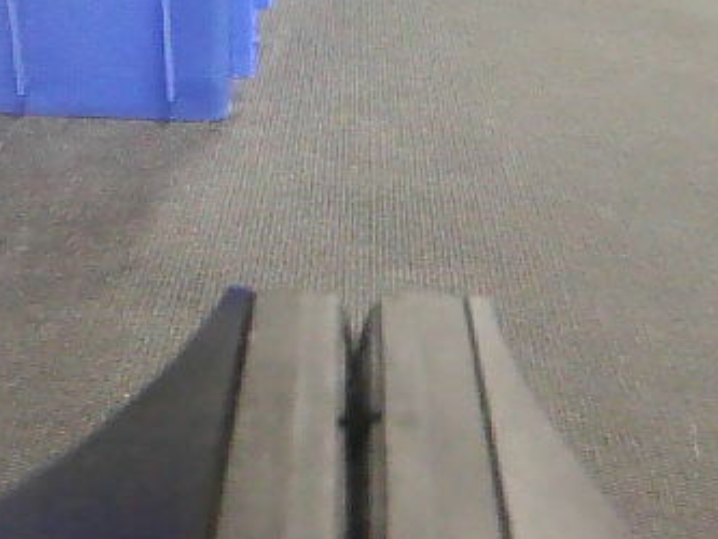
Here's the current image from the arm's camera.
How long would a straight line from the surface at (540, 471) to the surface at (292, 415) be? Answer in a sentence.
Measured point to point, the surface at (540, 471) and the surface at (292, 415) are 21 mm apart.
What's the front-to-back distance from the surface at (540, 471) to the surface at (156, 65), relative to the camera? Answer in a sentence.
Taking the surface at (540, 471) as the reference, the surface at (156, 65) is farther away by 381 mm.
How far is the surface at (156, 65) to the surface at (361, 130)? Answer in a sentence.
The straight-line distance between the surface at (156, 65) and the surface at (361, 130) is 98 mm.
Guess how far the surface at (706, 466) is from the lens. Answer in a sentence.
Looking through the camera, the surface at (706, 466) is about 314 mm away.
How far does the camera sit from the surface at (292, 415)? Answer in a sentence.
Measured from the camera, the surface at (292, 415) is 91 mm away.
